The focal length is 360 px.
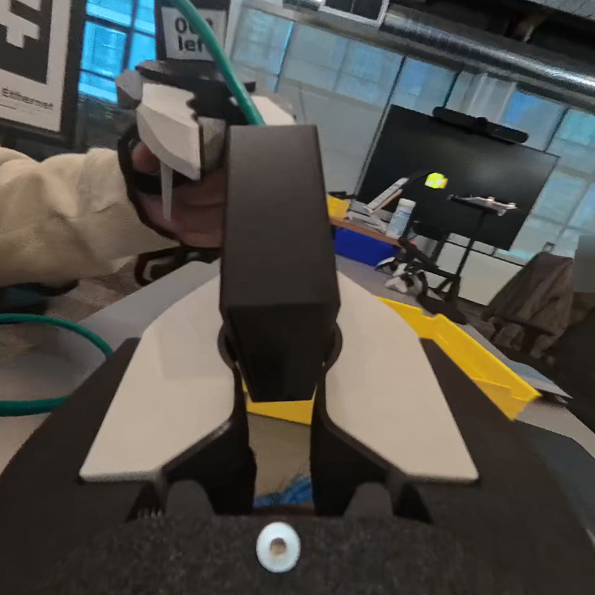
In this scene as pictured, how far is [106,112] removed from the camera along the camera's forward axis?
160.12 inches

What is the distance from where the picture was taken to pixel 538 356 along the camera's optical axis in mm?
2256

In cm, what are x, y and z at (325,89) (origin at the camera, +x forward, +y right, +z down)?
(480.1, 36.2, -278.3)

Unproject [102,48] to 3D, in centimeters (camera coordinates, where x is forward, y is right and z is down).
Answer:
(432.3, -242.5, -308.5)

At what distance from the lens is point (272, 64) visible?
4726 millimetres

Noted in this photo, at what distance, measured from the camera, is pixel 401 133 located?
358.8cm

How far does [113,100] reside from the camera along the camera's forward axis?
4138mm

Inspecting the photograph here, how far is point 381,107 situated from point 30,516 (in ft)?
18.150

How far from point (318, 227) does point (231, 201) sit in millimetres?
21

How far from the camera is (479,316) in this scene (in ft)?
15.916

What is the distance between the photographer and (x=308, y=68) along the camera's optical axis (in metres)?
4.733

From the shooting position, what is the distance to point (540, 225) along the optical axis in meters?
5.167

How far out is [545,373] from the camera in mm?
1592

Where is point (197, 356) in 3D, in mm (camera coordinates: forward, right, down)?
(86, -25, 14)

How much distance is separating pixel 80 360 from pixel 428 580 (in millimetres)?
379

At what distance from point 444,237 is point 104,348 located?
151.37 inches
